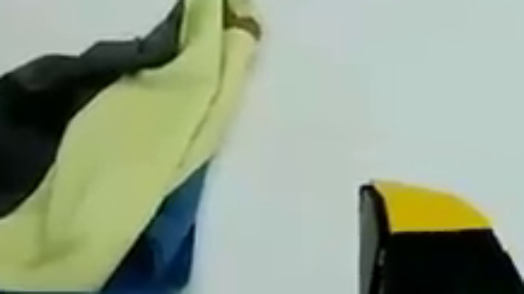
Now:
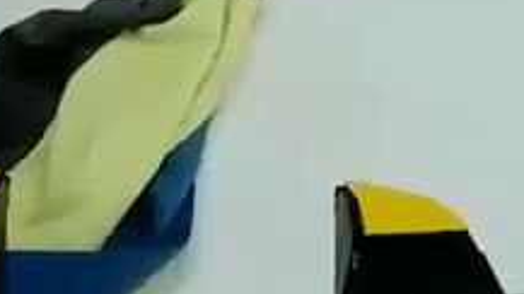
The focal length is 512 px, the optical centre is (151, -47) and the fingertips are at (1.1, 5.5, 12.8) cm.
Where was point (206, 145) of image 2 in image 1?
[205, 187]
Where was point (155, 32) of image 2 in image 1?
[153, 76]
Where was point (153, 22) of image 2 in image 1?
[151, 67]
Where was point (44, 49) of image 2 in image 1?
[42, 95]
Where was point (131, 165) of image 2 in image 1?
[129, 208]
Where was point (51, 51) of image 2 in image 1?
[50, 97]
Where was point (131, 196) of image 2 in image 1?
[130, 238]
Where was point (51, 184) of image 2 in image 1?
[51, 228]
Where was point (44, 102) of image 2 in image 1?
[44, 148]
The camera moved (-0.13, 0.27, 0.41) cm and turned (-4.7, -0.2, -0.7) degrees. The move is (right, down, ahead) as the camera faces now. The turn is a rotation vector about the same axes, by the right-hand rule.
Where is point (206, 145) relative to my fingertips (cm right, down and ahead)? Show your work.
In image 1: (205, 187)
Lens distortion: too large to triangulate
Depth ≈ 27.4 cm
Right of the camera ≈ 3.1 cm
Down from the camera ≈ 10.9 cm
Offset = (right, down, depth) − fingertips = (3.1, 10.9, 27.4) − (1.1, 5.5, 12.8) = (2.0, 5.4, 14.6) cm
Between the fingers? no
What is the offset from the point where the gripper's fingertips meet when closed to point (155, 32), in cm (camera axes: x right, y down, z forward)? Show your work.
In image 1: (153, 76)
Lens distortion: small
Corrected for the turn = (153, 76) rotated by (4.7, 0.2, 0.7) degrees = (154, 32)
Shift in x = 154 − 155 = -1 px, too small to triangulate
Depth ≈ 34.7 cm
Right of the camera = (x − centre x) × depth ÷ focal length = (155 − 151) × 34.7 ÷ 512 = 0.3 cm
Down from the camera = (y − centre y) × depth ÷ focal length = (32 − (-47)) × 34.7 ÷ 512 = 5.4 cm
Offset = (right, down, depth) − fingertips = (0.3, 5.4, 34.7) − (1.1, 5.5, 12.8) = (-0.8, -0.1, 21.9) cm
Between the fingers? no
